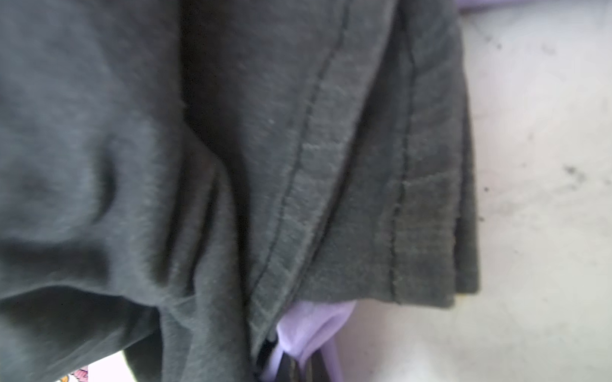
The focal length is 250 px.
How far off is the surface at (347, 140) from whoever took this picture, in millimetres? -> 67 mm from the camera.
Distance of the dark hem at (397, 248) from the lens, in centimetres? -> Maybe 7.1 cm.
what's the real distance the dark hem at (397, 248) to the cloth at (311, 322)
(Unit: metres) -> It's about 0.039 m.
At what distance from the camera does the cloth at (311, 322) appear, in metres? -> Approximately 0.084 m.
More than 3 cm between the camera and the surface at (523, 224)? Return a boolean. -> true
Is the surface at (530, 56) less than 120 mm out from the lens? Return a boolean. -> true
